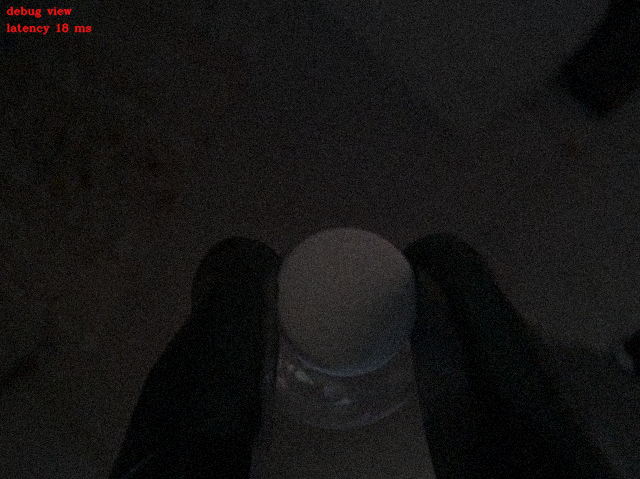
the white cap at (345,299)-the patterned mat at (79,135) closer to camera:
The white cap
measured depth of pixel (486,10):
329 mm
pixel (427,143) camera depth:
632 mm
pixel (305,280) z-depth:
87 mm
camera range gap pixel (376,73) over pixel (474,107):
140 mm
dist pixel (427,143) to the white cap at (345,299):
579 mm
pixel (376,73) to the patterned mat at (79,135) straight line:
448 mm
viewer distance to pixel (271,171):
673 mm
